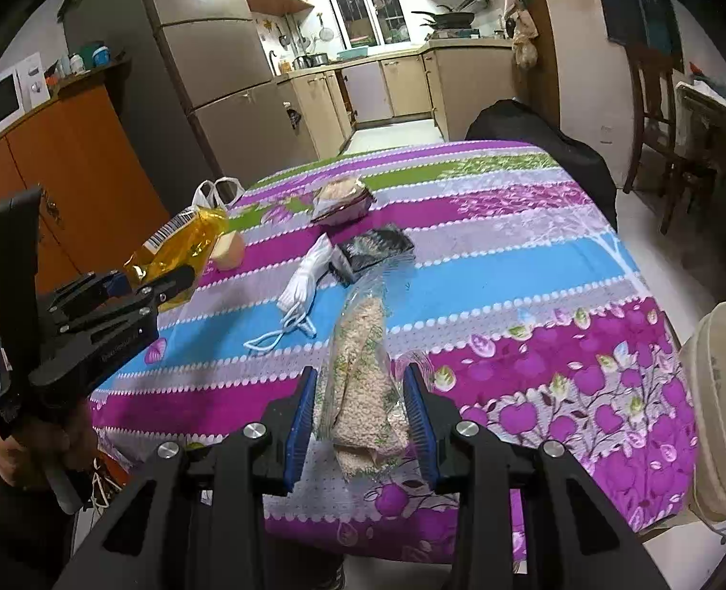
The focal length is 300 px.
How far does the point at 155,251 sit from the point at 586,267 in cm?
36.0

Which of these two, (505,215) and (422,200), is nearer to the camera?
(505,215)

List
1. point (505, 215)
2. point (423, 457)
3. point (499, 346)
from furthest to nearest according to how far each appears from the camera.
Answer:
1. point (505, 215)
2. point (499, 346)
3. point (423, 457)

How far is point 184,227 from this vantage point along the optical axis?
19.0 cm

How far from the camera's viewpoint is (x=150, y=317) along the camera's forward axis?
5.33 inches

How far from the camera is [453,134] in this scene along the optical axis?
1462 mm

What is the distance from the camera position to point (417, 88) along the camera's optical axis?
2.396 metres

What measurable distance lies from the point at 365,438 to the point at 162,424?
0.719ft

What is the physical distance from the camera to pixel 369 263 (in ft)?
0.834

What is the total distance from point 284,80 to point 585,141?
1678 millimetres

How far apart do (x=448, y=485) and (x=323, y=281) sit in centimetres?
23.1

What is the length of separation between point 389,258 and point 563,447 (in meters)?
0.223

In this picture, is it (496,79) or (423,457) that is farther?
(496,79)

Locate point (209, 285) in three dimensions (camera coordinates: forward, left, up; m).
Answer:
(0.330, 0.191, 0.013)

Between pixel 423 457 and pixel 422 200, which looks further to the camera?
pixel 422 200

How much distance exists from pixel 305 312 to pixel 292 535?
173 millimetres

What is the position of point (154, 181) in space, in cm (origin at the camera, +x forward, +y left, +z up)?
(80.6, 75.2, 41.9)

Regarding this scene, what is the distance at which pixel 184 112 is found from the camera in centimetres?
64.9

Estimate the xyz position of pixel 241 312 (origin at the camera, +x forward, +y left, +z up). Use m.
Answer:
(0.276, 0.122, -0.017)

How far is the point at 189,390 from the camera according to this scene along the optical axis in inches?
8.75

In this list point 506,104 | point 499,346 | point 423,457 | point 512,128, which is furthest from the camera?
point 506,104

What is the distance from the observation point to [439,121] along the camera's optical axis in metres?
1.933

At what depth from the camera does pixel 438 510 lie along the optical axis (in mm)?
123
